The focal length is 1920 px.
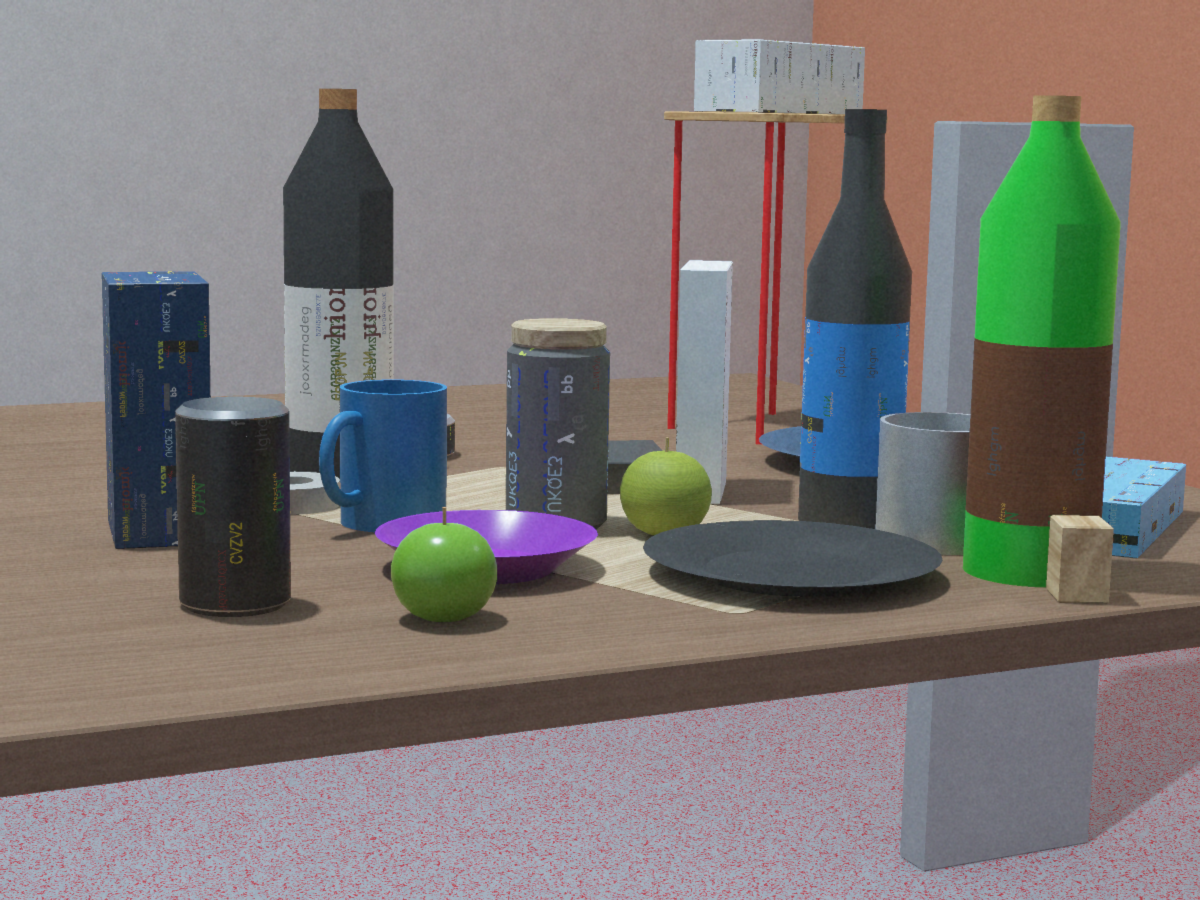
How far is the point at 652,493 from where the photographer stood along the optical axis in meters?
1.33

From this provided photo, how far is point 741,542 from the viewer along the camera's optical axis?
1308mm

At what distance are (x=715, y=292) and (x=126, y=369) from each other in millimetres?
443

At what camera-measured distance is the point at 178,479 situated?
112.4cm

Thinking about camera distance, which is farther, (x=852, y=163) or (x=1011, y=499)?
(x=852, y=163)

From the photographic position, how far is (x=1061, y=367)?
1208 mm

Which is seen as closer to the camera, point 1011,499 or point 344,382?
point 1011,499

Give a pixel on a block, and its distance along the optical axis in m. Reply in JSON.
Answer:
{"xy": [1079, 559], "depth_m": 1.188}

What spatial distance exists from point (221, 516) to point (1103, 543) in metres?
0.54

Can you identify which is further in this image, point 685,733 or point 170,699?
point 685,733

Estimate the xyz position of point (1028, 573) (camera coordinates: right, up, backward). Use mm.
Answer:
(275, -79, -1232)

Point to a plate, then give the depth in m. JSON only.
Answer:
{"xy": [792, 556], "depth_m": 1.287}

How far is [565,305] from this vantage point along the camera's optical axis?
16.833 feet

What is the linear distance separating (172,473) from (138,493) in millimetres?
26

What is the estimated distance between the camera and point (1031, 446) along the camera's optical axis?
3.998 feet

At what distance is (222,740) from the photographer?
94.6 centimetres

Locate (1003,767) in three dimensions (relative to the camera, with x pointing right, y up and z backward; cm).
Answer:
(67.8, -53.4, -322.7)

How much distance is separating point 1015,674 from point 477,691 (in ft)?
7.69

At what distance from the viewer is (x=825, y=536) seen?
1317mm
